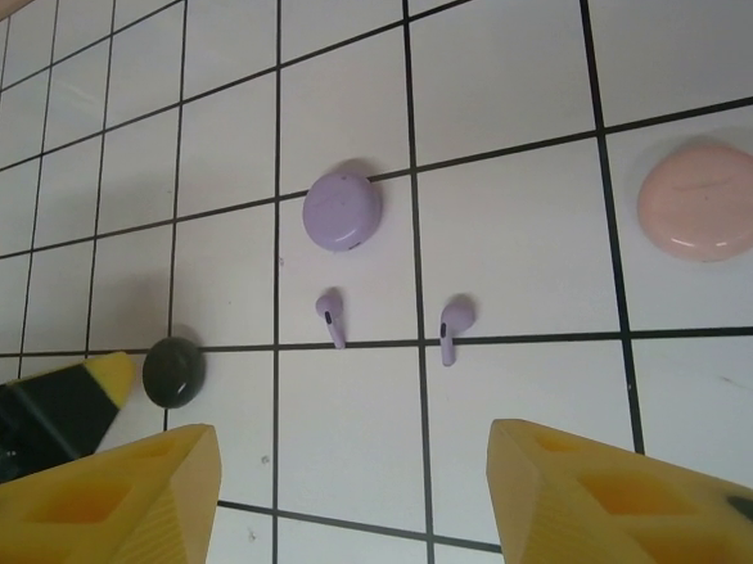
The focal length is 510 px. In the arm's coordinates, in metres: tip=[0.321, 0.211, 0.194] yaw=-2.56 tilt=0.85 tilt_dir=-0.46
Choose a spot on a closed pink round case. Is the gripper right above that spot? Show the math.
Closed pink round case: pixel (698, 199)
Spot straight below the gripper: (540, 406)
Offset right in the picture: about 0.075 m
Offset up in the picture: about 0.083 m
Picture right, in the arm's axes = (cos(yaw), sin(yaw)) = (cos(-2.56), sin(-2.56)) = (-0.836, -0.549)
Picture up, in the arm's axes = (-sin(yaw), cos(yaw)) = (0.549, -0.836)
Move = offset right * picture right + offset up * picture up = 0.075 * (-0.836, -0.549) + 0.083 * (0.549, -0.836) = (-0.017, -0.111) m
Goal = tip + move = (0.321, 0.211) + (-0.017, -0.111) = (0.304, 0.100) m
Length of the move = sqrt((-0.017)^2 + (-0.111)^2) = 0.112 m
Lined up (within 0.02 m)? 0.112 >= 0.02, so no
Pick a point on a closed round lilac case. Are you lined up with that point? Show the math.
Closed round lilac case: pixel (342, 211)
Spot straight below the gripper: (540, 406)
Offset right in the picture: about -0.094 m
Offset up in the picture: about 0.110 m
Picture right, in the arm's axes = (cos(yaw), sin(yaw)) = (cos(-2.56), sin(-2.56)) = (-0.836, -0.549)
Picture up, in the arm's axes = (-sin(yaw), cos(yaw)) = (0.549, -0.836)
Move = offset right * picture right + offset up * picture up = -0.094 * (-0.836, -0.549) + 0.110 * (0.549, -0.836) = (0.139, -0.040) m
Goal = tip + move = (0.321, 0.211) + (0.139, -0.040) = (0.460, 0.171) m
Length of the move = sqrt(0.139^2 + (-0.040)^2) = 0.145 m
Lined up (within 0.02 m)? 0.145 >= 0.02, so no
